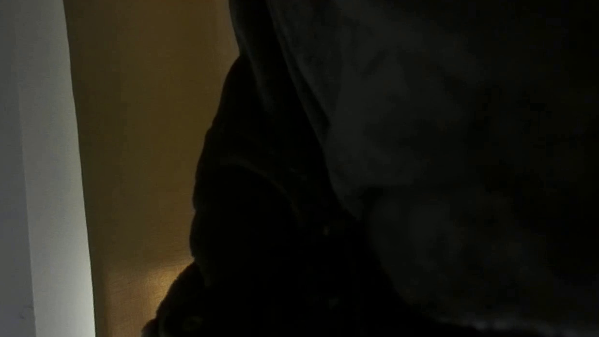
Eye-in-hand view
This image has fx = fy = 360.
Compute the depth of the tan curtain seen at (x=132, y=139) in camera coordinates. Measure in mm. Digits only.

687

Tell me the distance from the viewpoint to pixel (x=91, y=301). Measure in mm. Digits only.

701

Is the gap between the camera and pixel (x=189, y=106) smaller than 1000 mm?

yes

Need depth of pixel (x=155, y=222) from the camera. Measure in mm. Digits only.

690

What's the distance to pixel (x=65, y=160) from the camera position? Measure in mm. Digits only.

718

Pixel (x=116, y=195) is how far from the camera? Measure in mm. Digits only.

671

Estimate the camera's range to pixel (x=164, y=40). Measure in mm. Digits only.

725

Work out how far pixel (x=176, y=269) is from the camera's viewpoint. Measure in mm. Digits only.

695

